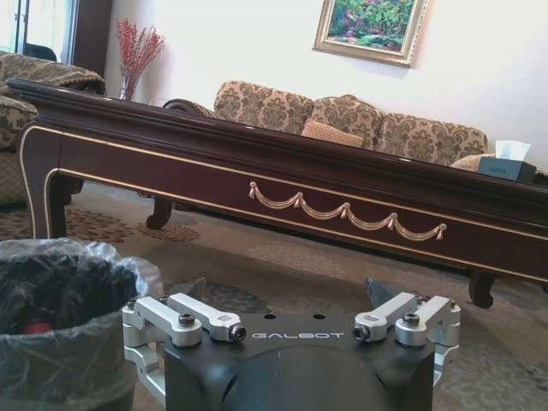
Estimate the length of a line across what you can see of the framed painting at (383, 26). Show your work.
Actual size ≈ 79.3 cm
Edges: (321, 16), (418, 33)
Size in the image = √((418 − 321)² + (33 − 16)²) = 98 px
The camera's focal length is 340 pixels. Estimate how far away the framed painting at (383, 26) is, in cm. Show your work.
Distance = focal length × actual size ÷ size in the image = 340 × 79.3 ÷ 98 = 275.1 cm
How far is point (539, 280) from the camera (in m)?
0.751
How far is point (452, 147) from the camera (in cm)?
241.6
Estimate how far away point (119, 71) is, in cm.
300.7
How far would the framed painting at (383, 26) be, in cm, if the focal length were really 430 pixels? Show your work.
Distance = focal length × actual size ÷ size in the image = 430 × 79.3 ÷ 98 = 347.9 cm
